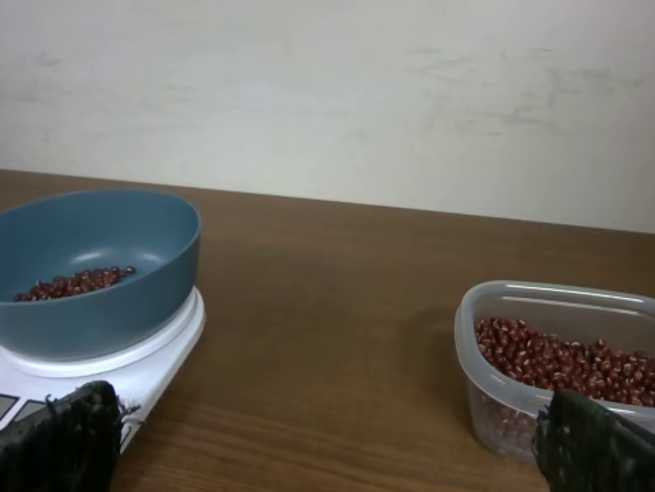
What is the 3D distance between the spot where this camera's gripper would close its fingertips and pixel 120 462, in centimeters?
24.4

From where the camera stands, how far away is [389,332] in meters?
0.390

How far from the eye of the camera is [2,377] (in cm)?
30.7

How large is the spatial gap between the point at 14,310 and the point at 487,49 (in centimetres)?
52.4

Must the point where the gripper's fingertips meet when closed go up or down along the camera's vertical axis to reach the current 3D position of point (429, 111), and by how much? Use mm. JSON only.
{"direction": "up", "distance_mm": 206}

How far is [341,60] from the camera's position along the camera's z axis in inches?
21.82

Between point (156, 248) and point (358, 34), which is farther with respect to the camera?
point (358, 34)

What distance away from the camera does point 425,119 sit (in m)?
0.566

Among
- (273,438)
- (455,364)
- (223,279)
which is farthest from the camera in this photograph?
(223,279)

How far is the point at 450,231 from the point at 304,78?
0.273 m

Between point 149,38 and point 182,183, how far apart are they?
204 millimetres

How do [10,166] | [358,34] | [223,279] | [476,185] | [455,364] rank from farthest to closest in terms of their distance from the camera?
[10,166]
[476,185]
[358,34]
[223,279]
[455,364]

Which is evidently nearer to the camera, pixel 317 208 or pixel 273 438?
pixel 273 438

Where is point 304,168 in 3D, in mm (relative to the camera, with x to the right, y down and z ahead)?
(-32, -110, 632)

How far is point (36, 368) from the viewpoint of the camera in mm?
299

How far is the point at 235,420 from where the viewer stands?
0.306 m

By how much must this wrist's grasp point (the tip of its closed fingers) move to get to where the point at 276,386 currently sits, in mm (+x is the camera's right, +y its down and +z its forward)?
(-40, 71, 239)

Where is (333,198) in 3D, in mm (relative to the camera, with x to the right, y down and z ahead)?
(9, -68, 644)

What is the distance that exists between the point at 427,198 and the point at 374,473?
415mm

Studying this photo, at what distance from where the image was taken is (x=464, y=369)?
25.9cm

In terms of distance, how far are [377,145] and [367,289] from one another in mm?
231

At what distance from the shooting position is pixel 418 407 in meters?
0.318

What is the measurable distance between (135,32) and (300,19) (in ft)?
0.749

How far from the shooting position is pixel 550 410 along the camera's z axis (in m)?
0.094

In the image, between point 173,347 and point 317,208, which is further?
point 317,208

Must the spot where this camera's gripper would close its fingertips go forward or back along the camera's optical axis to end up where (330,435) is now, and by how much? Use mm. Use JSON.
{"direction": "forward", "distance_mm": 201}

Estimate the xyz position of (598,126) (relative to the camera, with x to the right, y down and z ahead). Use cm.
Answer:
(33.0, -14.5, 52.8)
